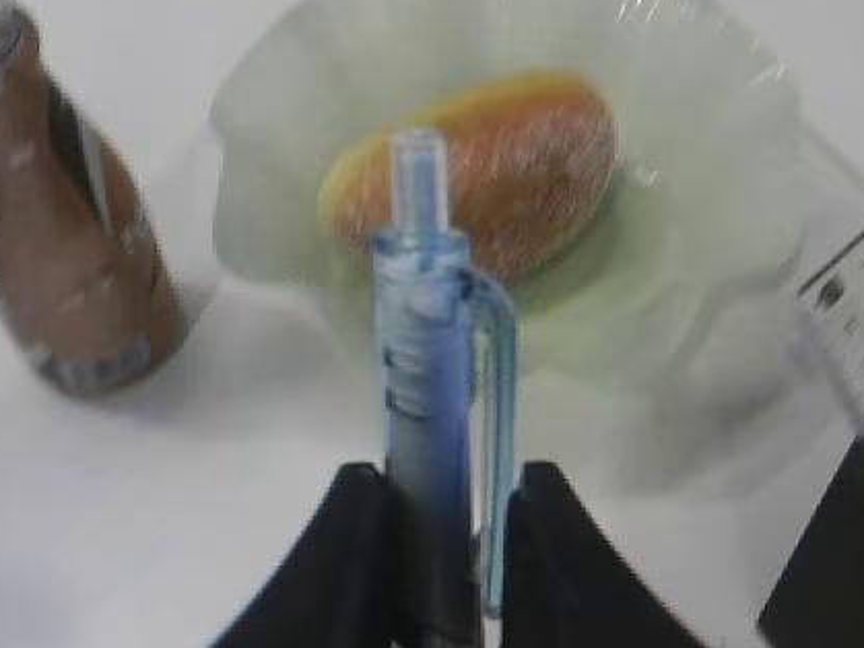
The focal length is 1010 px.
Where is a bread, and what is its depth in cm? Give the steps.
Pixel: (533, 139)
Edge pixels: (435, 106), (517, 275)
Apparent span = √((517 − 435)² + (275 − 106)²) = 188 px
Actual span ≈ 6.9 cm
Depth = focal length × actual span / apparent span = 1010 × 6.9 / 188 = 37.1 cm
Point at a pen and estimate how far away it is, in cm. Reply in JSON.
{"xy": [432, 300], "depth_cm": 10.9}
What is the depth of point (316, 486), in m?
0.349
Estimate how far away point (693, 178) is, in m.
0.400
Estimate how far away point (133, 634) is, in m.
0.320
